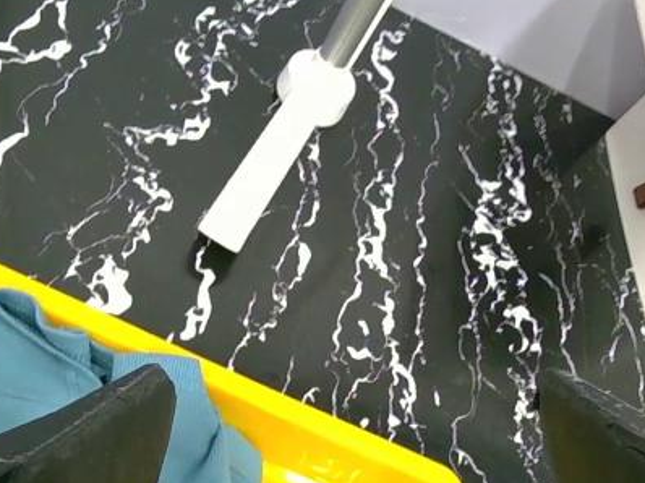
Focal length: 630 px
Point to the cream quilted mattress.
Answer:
I don't see a cream quilted mattress.
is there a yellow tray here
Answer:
Yes.
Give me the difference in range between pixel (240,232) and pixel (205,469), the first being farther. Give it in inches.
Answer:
That's about 4.3 in.
